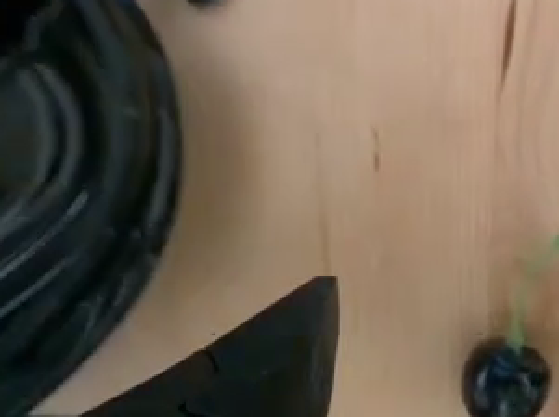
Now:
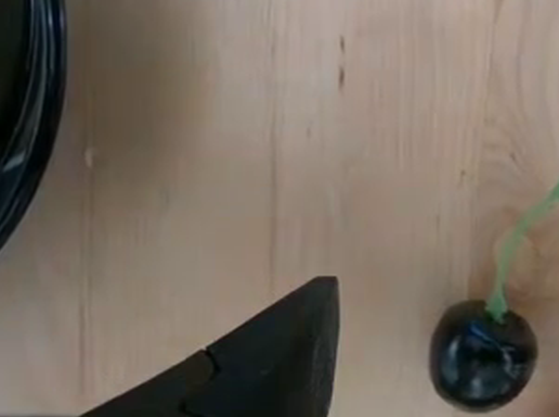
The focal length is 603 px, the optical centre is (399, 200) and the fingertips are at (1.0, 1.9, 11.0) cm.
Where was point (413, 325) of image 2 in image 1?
[446, 361]
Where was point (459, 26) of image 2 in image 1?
[467, 116]
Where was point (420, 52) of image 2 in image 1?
[438, 137]
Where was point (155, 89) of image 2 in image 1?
[224, 177]
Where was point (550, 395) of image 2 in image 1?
out of view
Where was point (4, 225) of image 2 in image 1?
[120, 302]
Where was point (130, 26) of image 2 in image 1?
[204, 129]
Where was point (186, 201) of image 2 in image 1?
[251, 266]
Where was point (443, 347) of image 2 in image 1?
[473, 377]
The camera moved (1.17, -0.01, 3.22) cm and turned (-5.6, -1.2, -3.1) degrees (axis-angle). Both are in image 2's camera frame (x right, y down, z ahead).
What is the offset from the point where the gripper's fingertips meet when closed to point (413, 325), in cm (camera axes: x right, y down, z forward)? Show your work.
Match in image 1: (446, 361)
Lens distortion: small
Corrected for the turn = (446, 361) rotated by (5.6, 1.2, 3.1) degrees = (451, 302)
Parallax in x = 451 - 413 = 38 px
Pixels from centre = 451 - 399 = 52 px
Depth = (focal length · move right - pixels from centre · move ahead) / parallax = (603 · 1.17 - 52 · 3.22) / 38 = (705.51 - 167.44) / 38 = 538.07 / 38 = 14.2 cm
Right of the camera = (x - centre x) · depth / focal length = (413 - 399) · 14.2 / 603 = 0.3 cm
Down from the camera = (y - centre y) · depth / focal length = (325 - 200) · 14.2 / 603 = 2.9 cm
From the fingertips = (right, down, depth) - fingertips = (0.3, 2.9, 14.2) - (1.0, 1.9, 11.0) = (-0.7, 1.0, 3.2) cm
If I closed now, would that point be between the fingertips? no
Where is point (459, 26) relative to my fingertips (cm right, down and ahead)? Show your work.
Match in image 1: (467, 116)
Lens distortion: small
Corrected for the turn = (467, 116) rotated by (5.6, 1.2, 3.1) degrees = (487, 59)
Parallax in y = 59 - 26 = 33 px
Pixels from centre = 59 - 200 = -141 px
Depth = (focal length · move down - pixels from centre · move ahead) / parallax = (603 · (-0.01) - (-141) · 3.22) / 33 = (-6.03 - (-454.02)) / 33 = 447.99 / 33 = 13.6 cm
Right of the camera = (x - centre x) · depth / focal length = (459 - 399) · 13.6 / 603 = 1.4 cm
Down from the camera = (y - centre y) · depth / focal length = (26 - 200) · 13.6 / 603 = -3.9 cm
From the fingertips = (right, down, depth) - fingertips = (1.4, -3.9, 13.6) - (1.0, 1.9, 11.0) = (0.4, -5.8, 2.6) cm
If I closed now, would that point be between the fingertips? no
